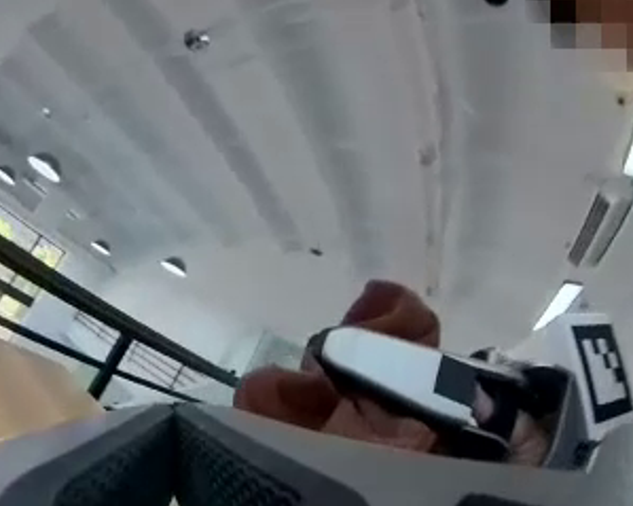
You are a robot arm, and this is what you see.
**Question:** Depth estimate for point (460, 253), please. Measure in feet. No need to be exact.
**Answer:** 15

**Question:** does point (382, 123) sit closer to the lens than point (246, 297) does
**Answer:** yes

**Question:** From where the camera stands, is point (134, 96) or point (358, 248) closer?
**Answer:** point (134, 96)

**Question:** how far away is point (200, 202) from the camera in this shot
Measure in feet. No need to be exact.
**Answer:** 18

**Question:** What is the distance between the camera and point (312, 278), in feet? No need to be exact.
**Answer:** 21

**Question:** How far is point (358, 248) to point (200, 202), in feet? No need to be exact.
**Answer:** 9

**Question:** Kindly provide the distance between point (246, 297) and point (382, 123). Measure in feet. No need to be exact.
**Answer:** 15

